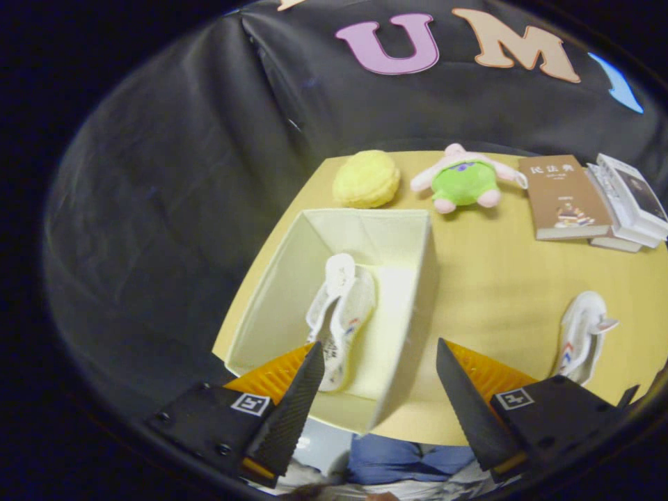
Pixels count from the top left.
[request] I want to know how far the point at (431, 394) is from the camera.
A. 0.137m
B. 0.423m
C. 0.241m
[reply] C. 0.241m
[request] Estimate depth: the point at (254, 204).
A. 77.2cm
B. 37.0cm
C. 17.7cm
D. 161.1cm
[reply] A. 77.2cm
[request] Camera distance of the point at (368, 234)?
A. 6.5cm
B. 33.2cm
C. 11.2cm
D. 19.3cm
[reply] B. 33.2cm
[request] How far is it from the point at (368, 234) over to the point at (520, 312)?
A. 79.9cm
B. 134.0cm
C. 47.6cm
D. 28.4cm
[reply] D. 28.4cm
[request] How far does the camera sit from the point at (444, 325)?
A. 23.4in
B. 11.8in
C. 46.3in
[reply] B. 11.8in
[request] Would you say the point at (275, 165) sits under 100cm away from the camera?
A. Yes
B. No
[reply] A. Yes
